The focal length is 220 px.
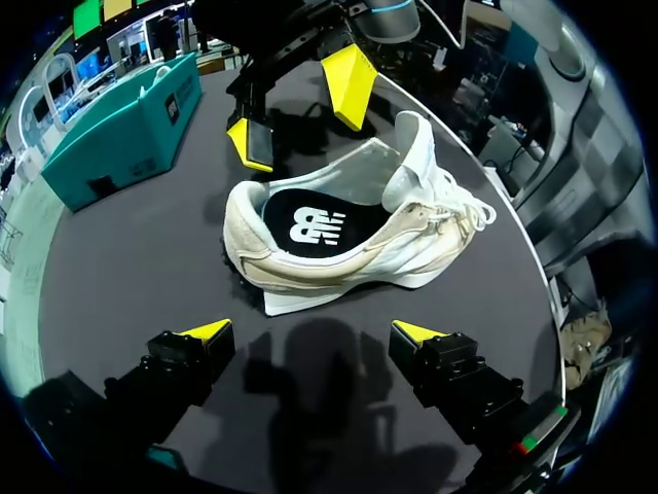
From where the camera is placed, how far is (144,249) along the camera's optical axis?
0.21m

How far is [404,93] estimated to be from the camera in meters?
0.54

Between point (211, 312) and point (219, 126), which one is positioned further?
point (219, 126)

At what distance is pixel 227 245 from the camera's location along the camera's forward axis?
136 millimetres

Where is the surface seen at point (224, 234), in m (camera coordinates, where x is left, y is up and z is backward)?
(0.066, 0.008, -0.136)

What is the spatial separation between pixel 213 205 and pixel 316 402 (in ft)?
0.83

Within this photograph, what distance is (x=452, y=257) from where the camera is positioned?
8.02 inches

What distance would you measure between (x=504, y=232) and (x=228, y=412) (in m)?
0.47

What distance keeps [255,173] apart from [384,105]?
1.286 ft

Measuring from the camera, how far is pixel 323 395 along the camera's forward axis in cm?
16.5

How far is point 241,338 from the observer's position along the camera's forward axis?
0.18 meters

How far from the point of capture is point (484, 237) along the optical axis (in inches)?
10.77

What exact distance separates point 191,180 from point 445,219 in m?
0.33

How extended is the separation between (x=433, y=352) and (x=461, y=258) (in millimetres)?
237

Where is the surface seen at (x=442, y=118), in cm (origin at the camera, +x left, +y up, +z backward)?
(-133.2, 141.4, -183.8)

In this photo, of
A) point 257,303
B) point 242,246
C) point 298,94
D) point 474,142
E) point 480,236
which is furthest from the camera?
point 474,142

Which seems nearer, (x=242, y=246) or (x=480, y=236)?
(x=242, y=246)

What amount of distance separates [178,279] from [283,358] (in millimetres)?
142

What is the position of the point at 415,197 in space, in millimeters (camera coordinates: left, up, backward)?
(-57, 30, -122)

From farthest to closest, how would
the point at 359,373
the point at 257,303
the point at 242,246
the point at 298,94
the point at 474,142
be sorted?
the point at 474,142 > the point at 298,94 > the point at 257,303 > the point at 359,373 > the point at 242,246

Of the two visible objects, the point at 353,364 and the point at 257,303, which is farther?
the point at 257,303

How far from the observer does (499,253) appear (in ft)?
0.86

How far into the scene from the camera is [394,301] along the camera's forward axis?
21.5 centimetres
